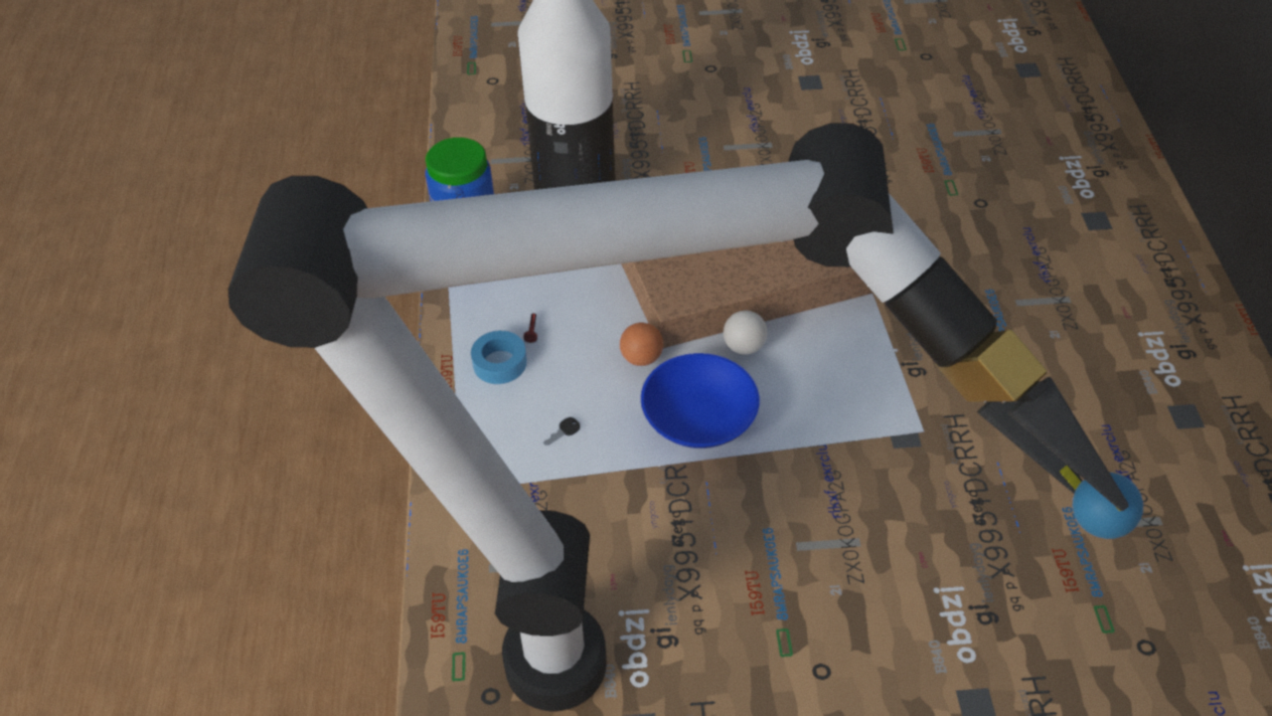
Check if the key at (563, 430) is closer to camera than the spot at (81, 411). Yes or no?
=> yes
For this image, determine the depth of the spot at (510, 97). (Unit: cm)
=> ~149.4 centimeters
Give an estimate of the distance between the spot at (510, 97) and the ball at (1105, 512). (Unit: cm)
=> ~93.6 centimeters
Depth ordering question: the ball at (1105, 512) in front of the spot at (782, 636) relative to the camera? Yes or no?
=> yes
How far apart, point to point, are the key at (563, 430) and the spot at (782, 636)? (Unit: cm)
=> ~28.5 centimeters
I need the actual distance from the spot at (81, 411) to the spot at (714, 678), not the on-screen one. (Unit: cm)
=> ~172.0 centimeters
